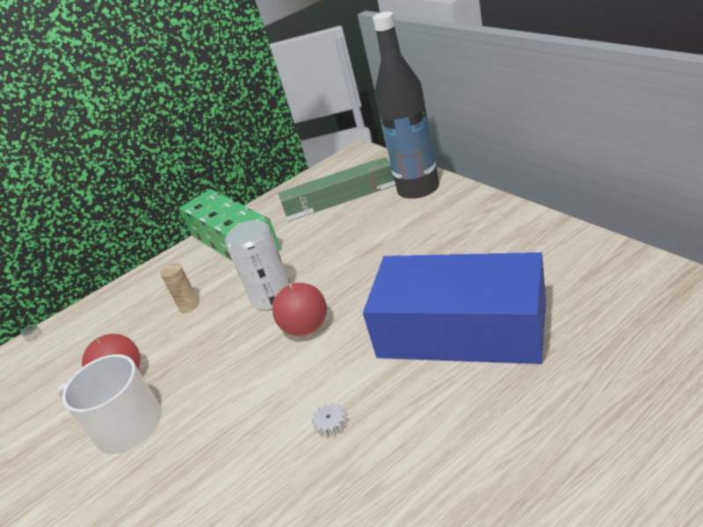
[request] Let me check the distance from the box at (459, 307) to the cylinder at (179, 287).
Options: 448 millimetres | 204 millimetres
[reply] 448 millimetres
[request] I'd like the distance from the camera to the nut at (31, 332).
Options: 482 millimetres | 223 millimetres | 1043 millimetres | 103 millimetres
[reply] 1043 millimetres
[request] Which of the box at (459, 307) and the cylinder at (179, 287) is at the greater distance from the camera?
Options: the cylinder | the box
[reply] the cylinder
